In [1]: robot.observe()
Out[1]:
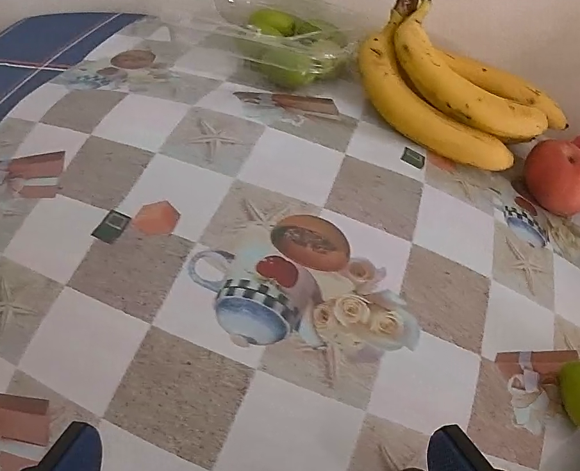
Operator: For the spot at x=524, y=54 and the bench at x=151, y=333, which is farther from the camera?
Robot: The spot at x=524, y=54.
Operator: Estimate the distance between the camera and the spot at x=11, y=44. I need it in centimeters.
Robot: Approx. 41.7 cm.
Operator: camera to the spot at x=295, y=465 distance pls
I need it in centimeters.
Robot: Approx. 17.6 cm.
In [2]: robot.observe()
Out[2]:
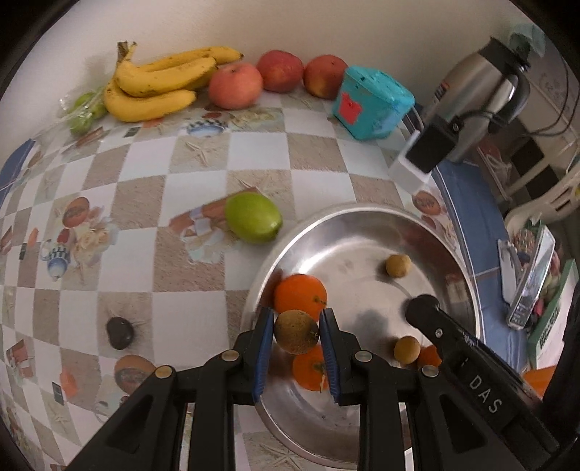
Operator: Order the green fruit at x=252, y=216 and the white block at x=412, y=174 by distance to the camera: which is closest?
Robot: The green fruit.
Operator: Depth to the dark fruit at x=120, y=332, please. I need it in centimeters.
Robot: Approx. 12.7 cm.
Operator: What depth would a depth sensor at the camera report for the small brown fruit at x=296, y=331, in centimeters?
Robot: Approx. 11.2 cm.
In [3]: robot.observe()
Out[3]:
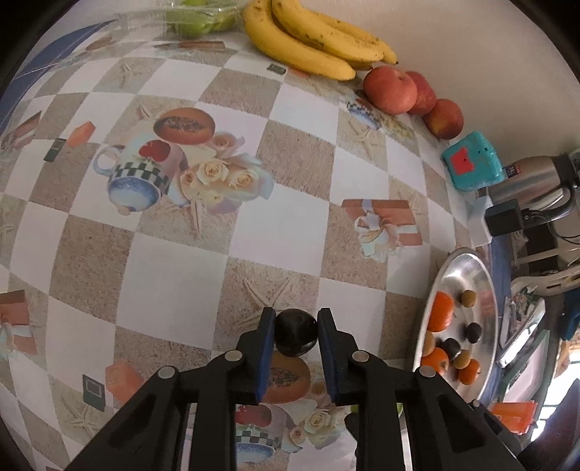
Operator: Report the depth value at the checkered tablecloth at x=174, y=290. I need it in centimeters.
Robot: Approx. 12.1 cm.
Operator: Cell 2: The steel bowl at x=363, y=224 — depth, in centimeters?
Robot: Approx. 19.3 cm.
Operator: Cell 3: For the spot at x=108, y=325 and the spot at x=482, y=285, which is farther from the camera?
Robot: The spot at x=482, y=285.
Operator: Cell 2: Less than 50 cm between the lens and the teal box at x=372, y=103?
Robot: Yes.
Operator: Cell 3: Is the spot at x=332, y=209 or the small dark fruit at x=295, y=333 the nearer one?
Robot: The small dark fruit at x=295, y=333.
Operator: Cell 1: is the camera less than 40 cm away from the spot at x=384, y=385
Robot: Yes.
